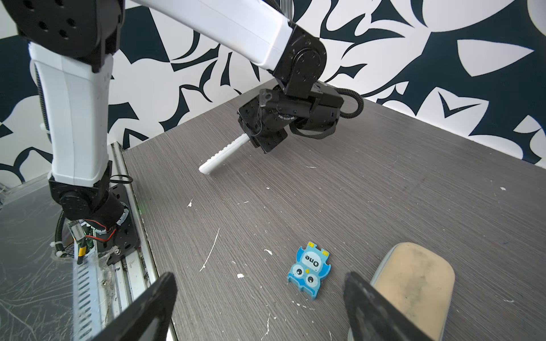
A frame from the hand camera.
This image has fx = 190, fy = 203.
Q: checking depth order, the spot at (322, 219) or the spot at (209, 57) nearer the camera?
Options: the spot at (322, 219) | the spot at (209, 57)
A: the spot at (322, 219)
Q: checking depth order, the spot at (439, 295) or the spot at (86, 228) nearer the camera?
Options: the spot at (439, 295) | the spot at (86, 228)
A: the spot at (439, 295)
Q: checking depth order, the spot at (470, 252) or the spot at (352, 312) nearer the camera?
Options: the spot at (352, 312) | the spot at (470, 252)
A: the spot at (352, 312)
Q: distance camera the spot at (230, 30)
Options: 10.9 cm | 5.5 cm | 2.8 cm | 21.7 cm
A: 21.7 cm
